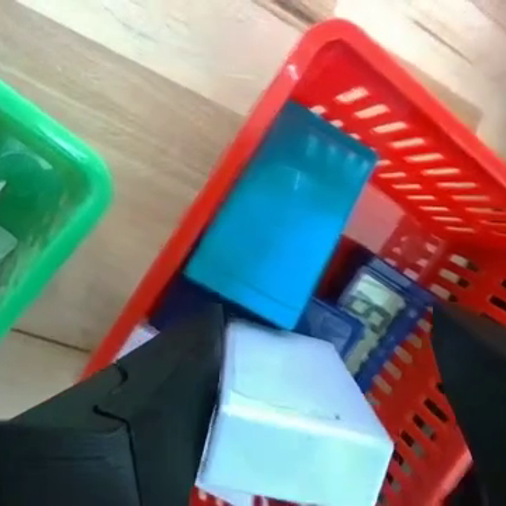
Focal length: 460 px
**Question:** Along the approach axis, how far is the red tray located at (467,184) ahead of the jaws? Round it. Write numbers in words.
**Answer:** Four centimetres

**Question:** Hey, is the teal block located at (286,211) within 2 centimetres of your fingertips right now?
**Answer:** Nope

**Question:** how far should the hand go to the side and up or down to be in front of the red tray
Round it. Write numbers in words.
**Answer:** Right: four centimetres and up: three centimetres

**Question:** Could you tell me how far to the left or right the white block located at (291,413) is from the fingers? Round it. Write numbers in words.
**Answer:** Left: one centimetre

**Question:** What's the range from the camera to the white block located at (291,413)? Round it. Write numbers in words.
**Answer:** Eight centimetres

